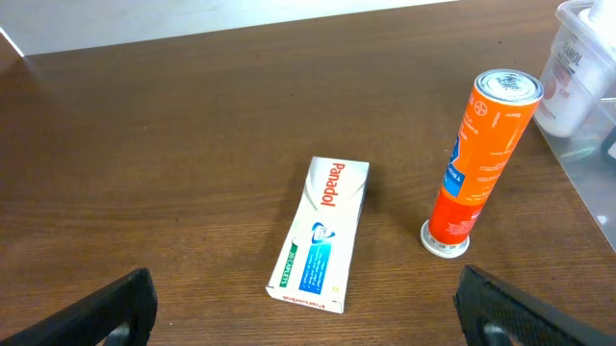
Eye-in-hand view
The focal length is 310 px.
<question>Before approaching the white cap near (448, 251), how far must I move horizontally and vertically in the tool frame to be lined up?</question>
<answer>In the end effector's frame, pointing the fingers straight at the white cap near (448, 251) calls for a shift of 10.2 cm to the right and 7.8 cm down.</answer>
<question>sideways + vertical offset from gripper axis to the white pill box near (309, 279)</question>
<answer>Go 0.1 cm to the right and 7.9 cm down.</answer>
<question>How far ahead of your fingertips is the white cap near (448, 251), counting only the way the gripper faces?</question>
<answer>Still 10.9 cm.</answer>
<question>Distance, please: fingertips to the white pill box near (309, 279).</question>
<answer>About 11.3 cm.</answer>
